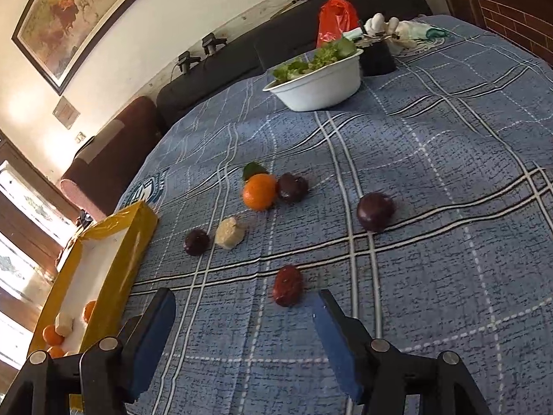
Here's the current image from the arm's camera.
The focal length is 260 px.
Longest visible extent of the red date near [287, 286]?
=> about 1.2 inches
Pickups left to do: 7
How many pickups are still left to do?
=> There are 7 pickups left to do.
How about the red date near [287, 286], does it exceed 1.6 inches across? Reply YES or NO.
=> NO
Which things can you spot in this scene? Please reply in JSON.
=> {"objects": ["patterned blue cloth", "yellow box", "white bowl with leafy greens", "red plastic bag", "orange fruit", "dark purple round items", "wrinkled red item", "pale lumpy item", "framed picture", "gripper fingers"]}
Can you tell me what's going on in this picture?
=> A gripper reaches over a blue patterned cloth scattered with small fruit-like items, with a yellow box at the left and a white bowl of greens further back.
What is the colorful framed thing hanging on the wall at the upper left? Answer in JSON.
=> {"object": "framed picture"}
